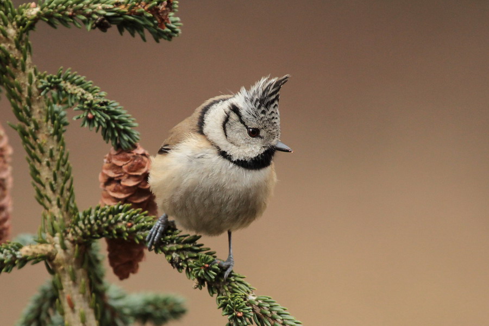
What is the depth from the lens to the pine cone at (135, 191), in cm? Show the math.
Edges: (111, 148), (127, 278)
True size parallel to the image plane ≈ 4.5 cm
Size in the image = sqrt((127 - 111)^2 + (278 - 148)^2) = 131 px
Focal length ≈ 8540 px
Distance from the camera = focal length * true size / size in the image = 8540 * 4.5 / 131 = 293.4 cm
